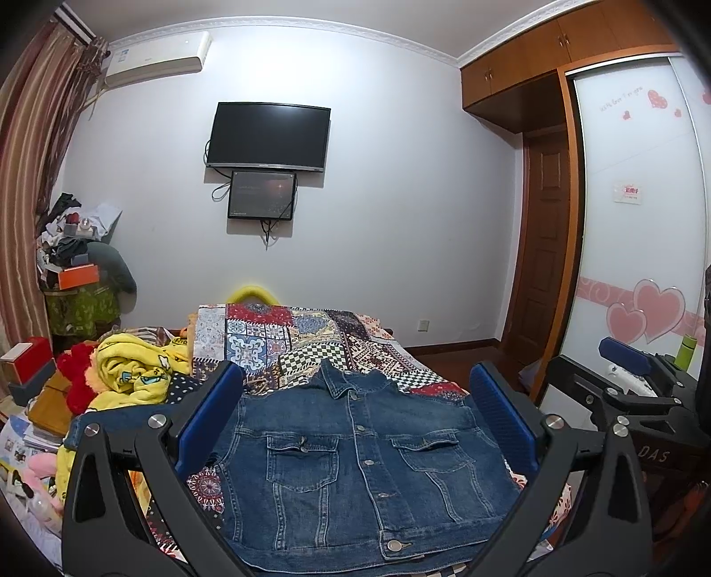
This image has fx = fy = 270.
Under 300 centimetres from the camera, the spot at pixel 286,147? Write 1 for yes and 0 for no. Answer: 1
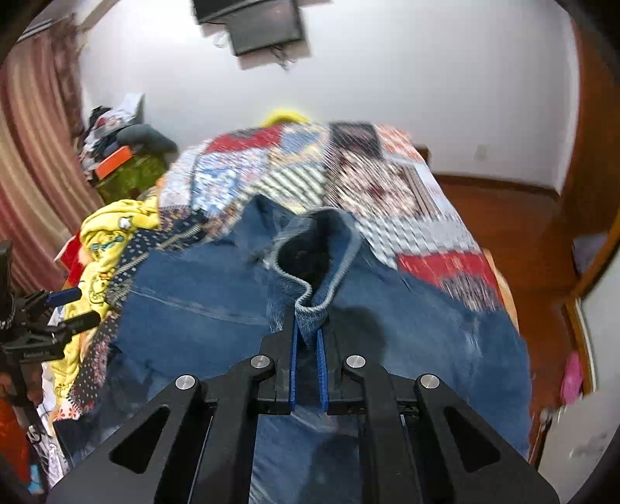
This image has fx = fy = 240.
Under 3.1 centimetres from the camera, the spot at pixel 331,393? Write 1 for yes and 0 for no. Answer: 0
